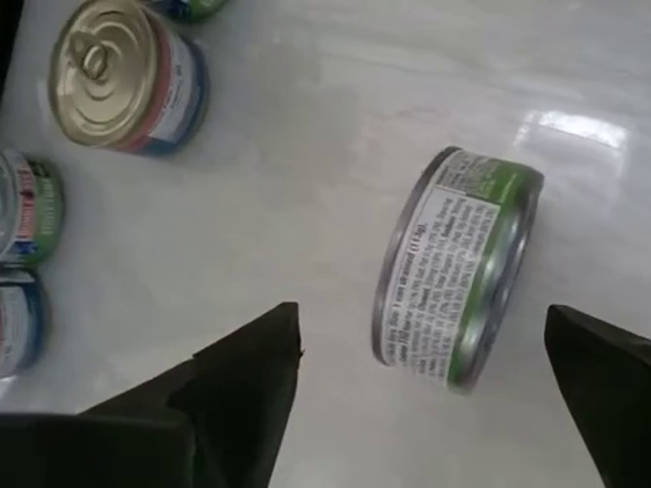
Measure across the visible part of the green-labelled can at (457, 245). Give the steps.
True size ~ 7.5 cm
Opposite edges: (418, 373), (485, 156)
Size in pixels = sqrt((485 - 418)**2 + (373 - 156)**2) = 227 px
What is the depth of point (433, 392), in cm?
21.3
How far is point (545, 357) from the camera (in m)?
0.194
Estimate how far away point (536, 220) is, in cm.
19.7
